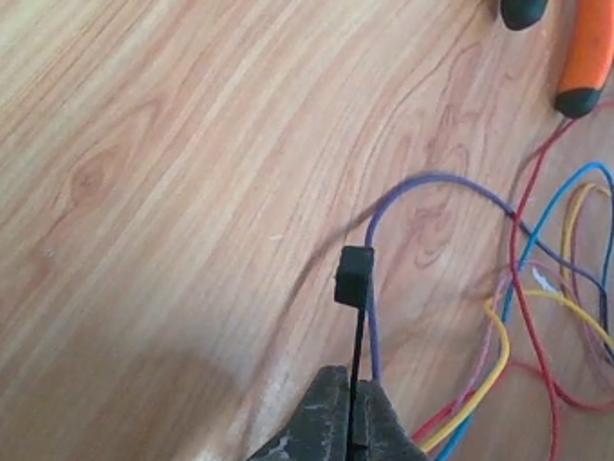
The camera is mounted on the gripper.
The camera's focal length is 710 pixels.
**Give the depth of the spot at (362,226) relative to the camera.
A: 99.3 centimetres
B: 56.7 centimetres
C: 32.3 centimetres
D: 18.4 centimetres**
D

**Compute the depth of the spot at (434,454) in camera coordinates.
A: 36.2 centimetres
B: 19.7 centimetres**
B

**Find the distance between the spot at (495,84) and the camera.
A: 14.3 centimetres
B: 40.3 centimetres
C: 8.5 centimetres
D: 24.0 centimetres**
D

**please estimate depth for the spot at (192,75)
A: 15.1 centimetres
B: 25.6 centimetres**
A

**Tell me the distance from the viewpoint to the spot at (519,293).
A: 2.5 centimetres
B: 11.2 centimetres
C: 23.7 centimetres
D: 5.3 centimetres**
C

